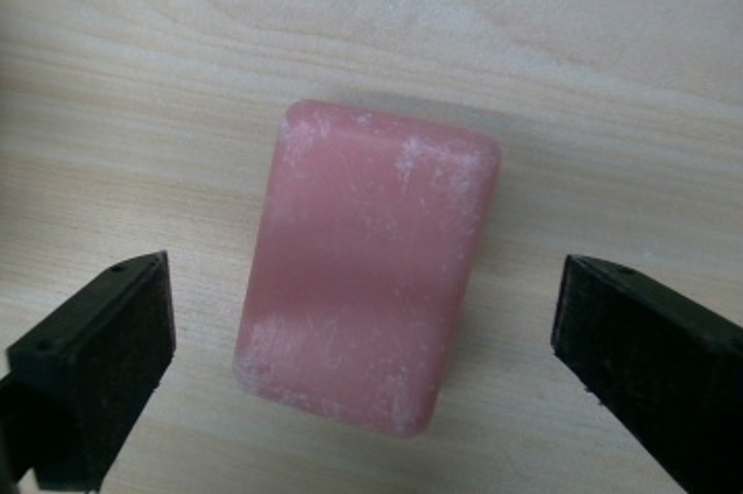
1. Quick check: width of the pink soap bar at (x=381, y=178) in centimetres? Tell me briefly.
About 4.9 centimeters.
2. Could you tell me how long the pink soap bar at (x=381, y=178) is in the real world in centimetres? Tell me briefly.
Approximately 7.4 centimeters.
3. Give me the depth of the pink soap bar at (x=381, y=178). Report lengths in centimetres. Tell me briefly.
Approximately 10.2 centimeters.
